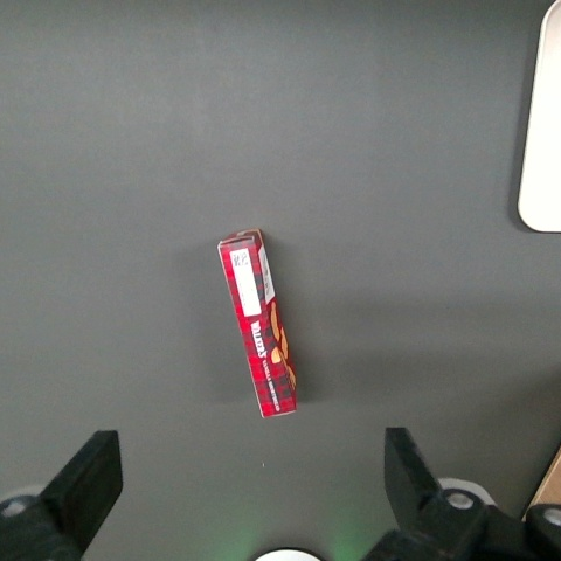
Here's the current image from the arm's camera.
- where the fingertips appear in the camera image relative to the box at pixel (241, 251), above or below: below
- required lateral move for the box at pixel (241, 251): left
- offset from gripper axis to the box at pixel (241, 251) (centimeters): 3.1 left, 3.4 up
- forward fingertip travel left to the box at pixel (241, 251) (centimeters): 34.3
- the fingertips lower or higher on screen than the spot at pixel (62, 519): higher
